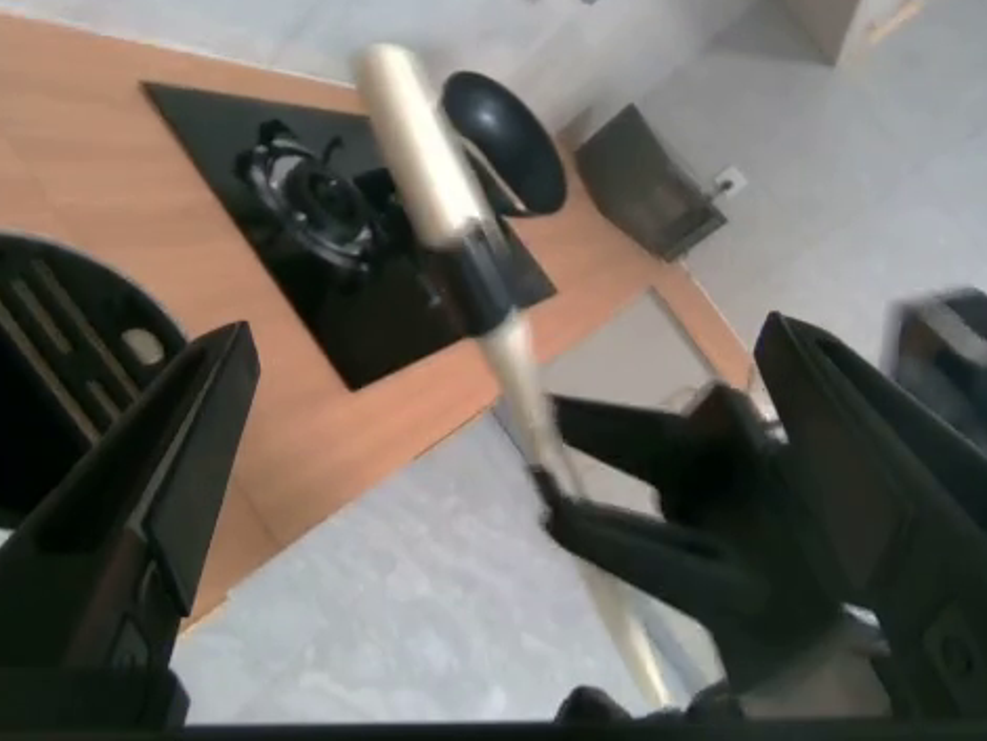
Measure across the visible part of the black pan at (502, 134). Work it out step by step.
Real size ~ 26.0 cm
Edge pixels: (472, 72), (543, 215)
Size in pixels = sqrt((543 - 472)**2 + (215 - 72)**2) = 160 px
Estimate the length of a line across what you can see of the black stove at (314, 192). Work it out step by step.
Real size ~ 40.1 cm
Edge pixels: (251, 99), (425, 356)
Size in pixels = sqrt((425 - 251)**2 + (356 - 99)**2) = 310 px
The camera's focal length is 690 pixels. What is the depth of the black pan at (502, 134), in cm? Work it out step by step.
Depth = focal length * real size / size in pixels = 690 * 26.0 / 160 = 112.1 cm
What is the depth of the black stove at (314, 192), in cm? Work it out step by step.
Depth = focal length * real size / size in pixels = 690 * 40.1 / 310 = 89.3 cm
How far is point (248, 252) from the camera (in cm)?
73.1
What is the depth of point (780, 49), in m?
1.92
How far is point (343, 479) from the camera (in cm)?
65.1
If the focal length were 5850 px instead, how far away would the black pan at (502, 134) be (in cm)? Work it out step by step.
Depth = focal length * real size / size in pixels = 5850 * 26.0 / 160 = 950.6 cm
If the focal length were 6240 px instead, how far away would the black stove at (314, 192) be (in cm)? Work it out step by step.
Depth = focal length * real size / size in pixels = 6240 * 40.1 / 310 = 807.2 cm
